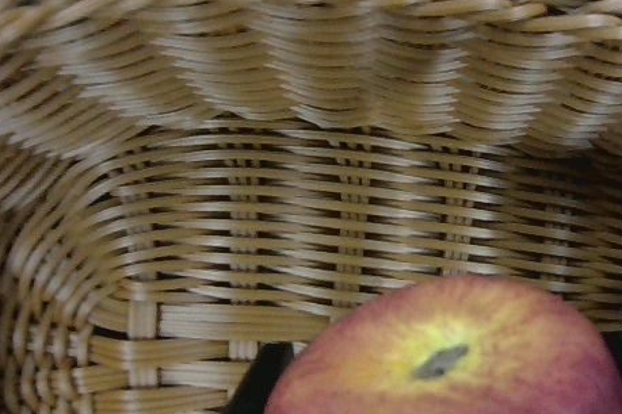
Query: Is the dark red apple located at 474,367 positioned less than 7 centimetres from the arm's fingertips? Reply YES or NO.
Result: YES
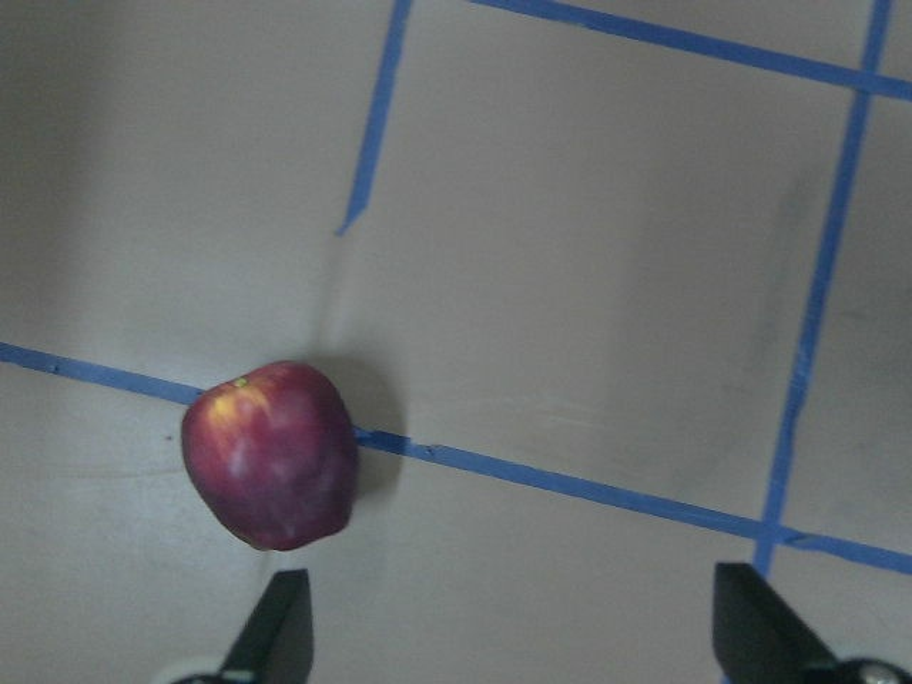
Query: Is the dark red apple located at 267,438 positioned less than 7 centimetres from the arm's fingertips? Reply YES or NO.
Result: NO
